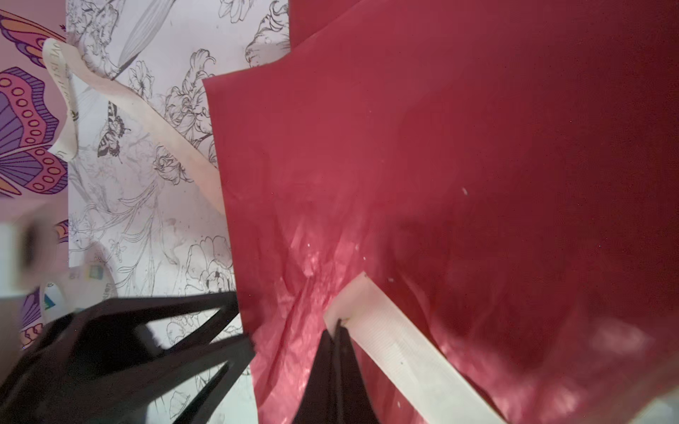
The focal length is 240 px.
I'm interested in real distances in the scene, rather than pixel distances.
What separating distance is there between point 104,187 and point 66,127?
117mm

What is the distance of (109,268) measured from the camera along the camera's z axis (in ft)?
1.141

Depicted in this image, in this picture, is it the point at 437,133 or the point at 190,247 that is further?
the point at 190,247

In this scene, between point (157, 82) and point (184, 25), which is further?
point (157, 82)

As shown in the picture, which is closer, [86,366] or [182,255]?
[86,366]

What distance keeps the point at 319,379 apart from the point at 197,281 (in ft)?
0.807

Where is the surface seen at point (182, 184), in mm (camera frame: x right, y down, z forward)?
(-168, -23, 266)

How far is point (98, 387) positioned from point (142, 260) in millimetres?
251

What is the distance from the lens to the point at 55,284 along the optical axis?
0.313m

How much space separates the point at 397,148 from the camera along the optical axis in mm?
126

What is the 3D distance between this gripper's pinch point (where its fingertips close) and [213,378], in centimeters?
8.2

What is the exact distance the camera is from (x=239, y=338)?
0.431ft

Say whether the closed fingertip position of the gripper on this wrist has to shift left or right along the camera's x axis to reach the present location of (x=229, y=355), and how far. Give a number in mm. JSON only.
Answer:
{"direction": "left", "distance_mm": 55}

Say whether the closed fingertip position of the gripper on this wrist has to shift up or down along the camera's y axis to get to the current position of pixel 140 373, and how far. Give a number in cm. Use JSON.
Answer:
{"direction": "down", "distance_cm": 2.2}

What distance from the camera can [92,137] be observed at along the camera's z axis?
1.134ft

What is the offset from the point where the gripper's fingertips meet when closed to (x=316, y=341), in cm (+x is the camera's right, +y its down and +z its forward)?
(-1.0, 3.3, 6.3)

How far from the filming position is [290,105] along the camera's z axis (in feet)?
0.552

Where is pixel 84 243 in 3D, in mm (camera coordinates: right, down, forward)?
(-395, 56, 378)

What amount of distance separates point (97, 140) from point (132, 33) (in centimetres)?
15.4

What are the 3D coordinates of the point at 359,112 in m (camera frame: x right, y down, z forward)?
(0.015, -0.050, 0.136)

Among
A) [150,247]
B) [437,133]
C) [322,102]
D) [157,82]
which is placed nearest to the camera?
[437,133]

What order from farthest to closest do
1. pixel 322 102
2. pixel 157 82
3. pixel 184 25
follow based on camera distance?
pixel 157 82 > pixel 184 25 > pixel 322 102

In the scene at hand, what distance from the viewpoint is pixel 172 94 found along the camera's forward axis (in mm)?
264

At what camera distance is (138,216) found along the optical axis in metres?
0.307

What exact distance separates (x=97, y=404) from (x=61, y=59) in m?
0.489

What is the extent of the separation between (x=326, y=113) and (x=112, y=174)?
0.350 metres

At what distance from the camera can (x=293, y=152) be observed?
15.6 centimetres
